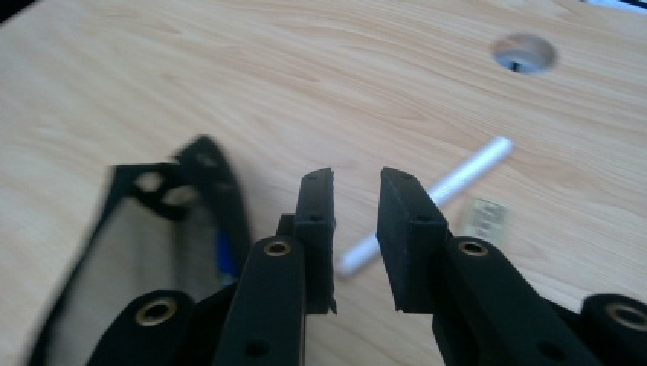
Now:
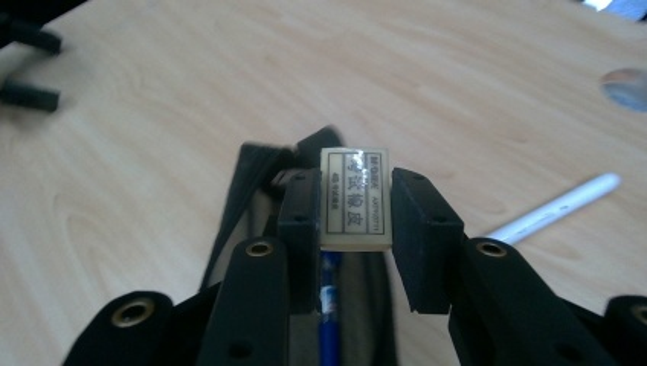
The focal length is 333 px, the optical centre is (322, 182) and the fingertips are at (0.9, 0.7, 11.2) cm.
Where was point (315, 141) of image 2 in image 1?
[193, 151]
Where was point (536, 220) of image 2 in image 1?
[438, 195]
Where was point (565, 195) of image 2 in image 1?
[463, 166]
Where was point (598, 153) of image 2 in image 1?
[493, 119]
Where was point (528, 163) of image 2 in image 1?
[428, 140]
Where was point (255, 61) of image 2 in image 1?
[153, 81]
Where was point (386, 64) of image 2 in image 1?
[285, 64]
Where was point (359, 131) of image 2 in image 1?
[260, 136]
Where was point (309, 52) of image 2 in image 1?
[208, 64]
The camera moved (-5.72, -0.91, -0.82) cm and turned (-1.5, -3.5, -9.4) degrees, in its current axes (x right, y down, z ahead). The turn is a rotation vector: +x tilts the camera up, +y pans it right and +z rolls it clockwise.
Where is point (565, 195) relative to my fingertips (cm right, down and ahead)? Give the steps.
Match in image 1: (463, 166)
Lens distortion: small
Without the rotation = (463, 166) rotated by (1.5, 3.5, 9.4) degrees = (489, 182)
Disparity in x = 489 − 565 = -76 px
Pixels from centre = 489 − 322 = 167 px
Depth = (focal length × move right − pixels from centre × move ahead) ÷ disparity = (333 × (-5.72) − 167 × (-0.82)) ÷ (-76) = (-1904.76 − (-136.94)) ÷ (-76) = -1767.82 ÷ (-76) = 23.3 cm
Right of the camera ≈ 17.2 cm
Down from the camera ≈ 0.9 cm
From the fingertips = (right, down, depth) − fingertips = (17.2, 0.9, 23.3) − (0.9, 0.7, 11.2) = (16.3, 0.2, 12.1) cm
Would closing now pinch that exact spot? no
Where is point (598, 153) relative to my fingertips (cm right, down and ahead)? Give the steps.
Match in image 1: (493, 119)
Lens distortion: small
Without the rotation = (493, 119) rotated by (1.5, 3.5, 9.4) degrees = (529, 139)
Disparity in x = 529 − 598 = -69 px
Pixels from centre = 529 − 322 = 207 px
Depth = (focal length × move right − pixels from centre × move ahead) ÷ disparity = (333 × (-5.72) − 207 × (-0.82)) ÷ (-69) = (-1904.76 − (-169.74)) ÷ (-69) = -1735.02 ÷ (-69) = 25.1 cm
Right of the camera ≈ 21.1 cm
Down from the camera ≈ -2.2 cm
From the fingertips = (right, down, depth) − fingertips = (21.1, -2.2, 25.1) − (0.9, 0.7, 11.2) = (20.2, -2.9, 13.9) cm
Would closing now pinch that exact spot? no
